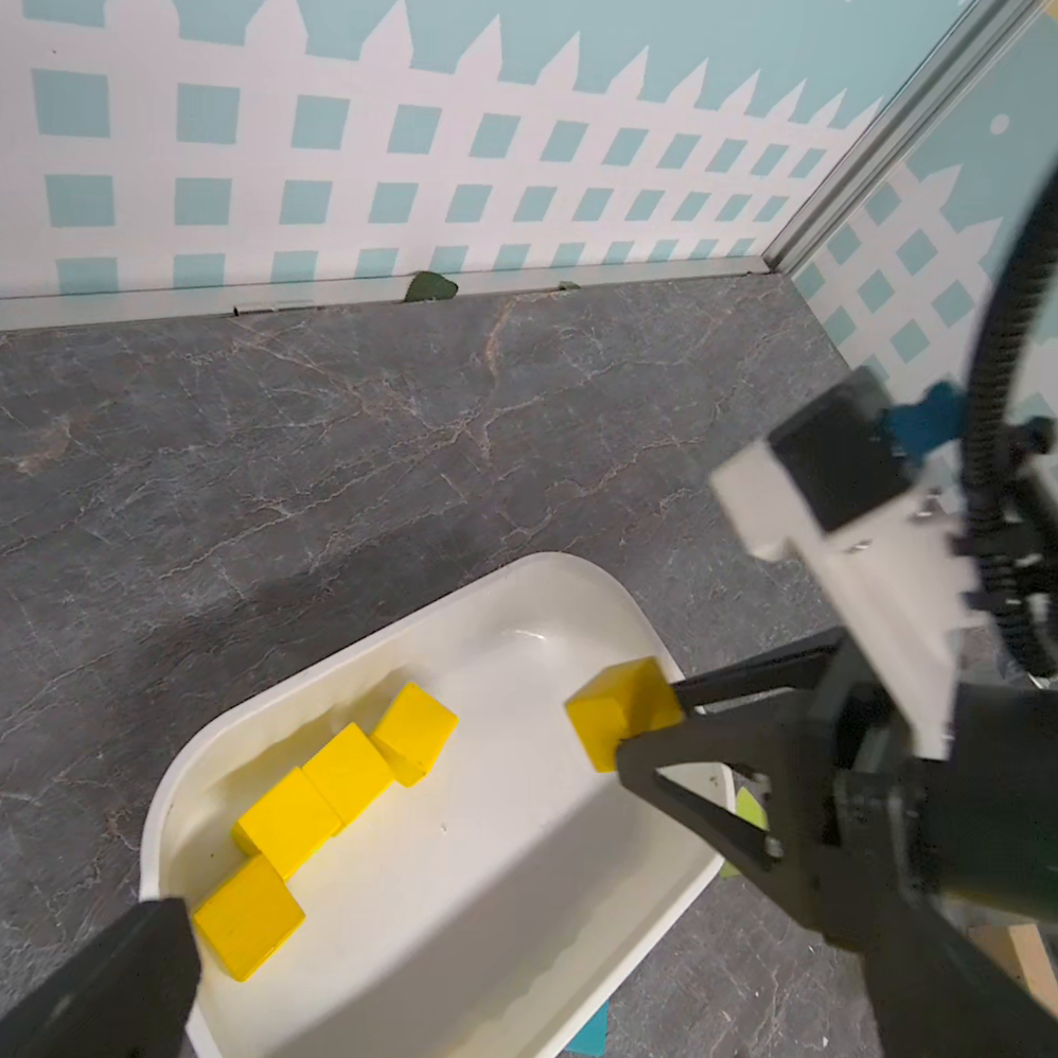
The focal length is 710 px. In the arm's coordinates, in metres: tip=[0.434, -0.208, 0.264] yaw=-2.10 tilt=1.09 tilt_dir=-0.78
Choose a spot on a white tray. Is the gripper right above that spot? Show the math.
White tray: at (157, 807)
Spot straight below the gripper: (263, 999)
Error right in the image ≈ -0.053 m
Error up in the image ≈ 0.050 m
Image right, in the arm's axes = (cos(yaw), sin(yaw)) = (cos(-2.10), sin(-2.10)) = (-0.505, -0.863)
Image up, in the arm's axes = (-sin(yaw), cos(yaw)) = (0.863, -0.505)
Move = error right × image right + error up × image up = -0.053 × (-0.505, -0.863) + 0.050 × (0.863, -0.505) = (0.070, 0.020) m
Target = tip + move = (0.434, -0.208) + (0.070, 0.020) = (0.504, -0.188) m
Distance to move = √(0.070² + 0.020²) = 0.073 m
Lined up (within 0.02 m)? 0.073 ≥ 0.02, so no
